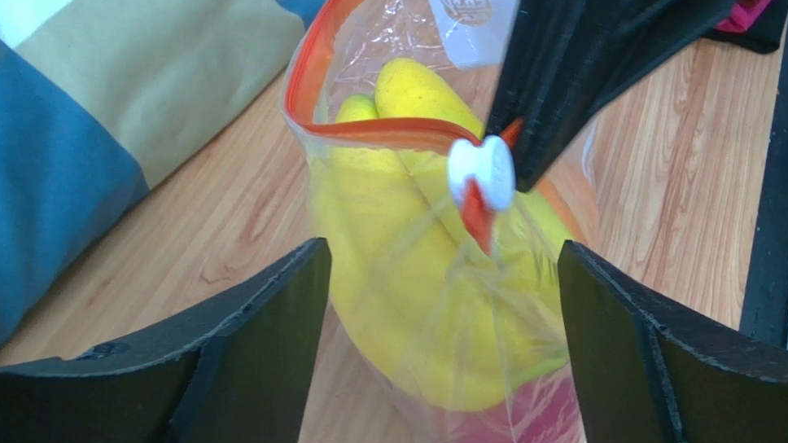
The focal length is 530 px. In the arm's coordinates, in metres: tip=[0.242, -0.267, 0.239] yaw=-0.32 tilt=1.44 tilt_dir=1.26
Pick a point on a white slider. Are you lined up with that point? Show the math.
White slider: at (481, 162)
Where the gripper would land if lowered vertically: (473, 410)
Offset right in the image: about 0.010 m
Offset up in the image: about -0.003 m
Image right, in the arm's axes = (cos(yaw), sin(yaw)) = (cos(-0.32), sin(-0.32)) = (0.949, -0.315)
Image up, in the arm's axes = (-sin(yaw), cos(yaw)) = (0.315, 0.949)
Move = offset right * image right + offset up * image up = 0.010 * (0.949, -0.315) + (-0.003) * (0.315, 0.949) = (0.009, -0.006) m
Target = tip + move = (0.242, -0.267) + (0.009, -0.006) = (0.251, -0.273) m
Length of the move = sqrt(0.009^2 + (-0.006)^2) = 0.011 m
Lined up (within 0.02 m)? 0.011 < 0.02, so yes
